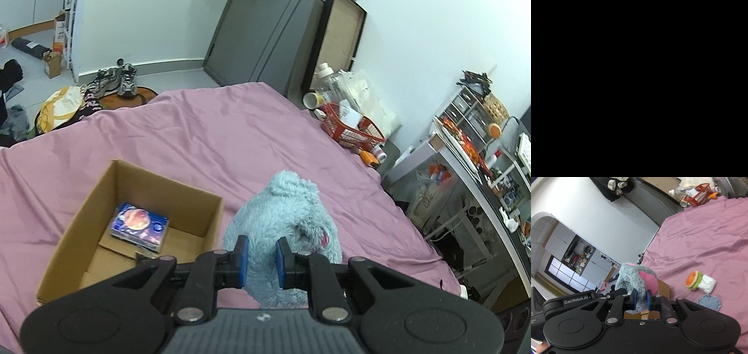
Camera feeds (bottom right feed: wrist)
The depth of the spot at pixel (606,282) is 2.4 m.
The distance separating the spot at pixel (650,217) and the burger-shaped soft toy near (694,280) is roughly 1.6 m.
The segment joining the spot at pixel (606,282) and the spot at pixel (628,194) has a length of 2.0 m.
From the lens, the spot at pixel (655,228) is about 1.6 m away.
